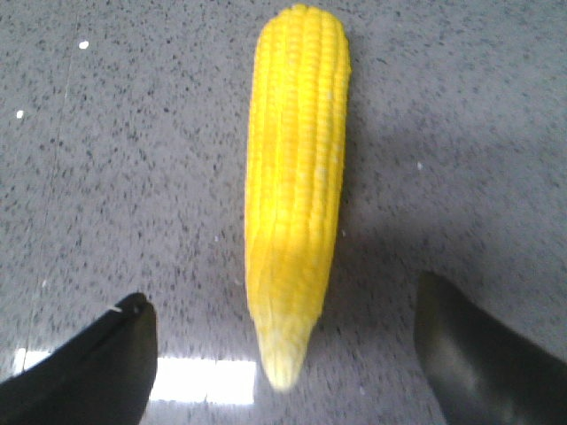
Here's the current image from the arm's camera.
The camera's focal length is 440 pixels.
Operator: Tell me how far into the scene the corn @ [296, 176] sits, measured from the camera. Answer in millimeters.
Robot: 205
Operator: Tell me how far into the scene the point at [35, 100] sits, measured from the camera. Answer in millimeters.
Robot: 256
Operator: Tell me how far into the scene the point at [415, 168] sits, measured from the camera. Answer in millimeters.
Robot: 253
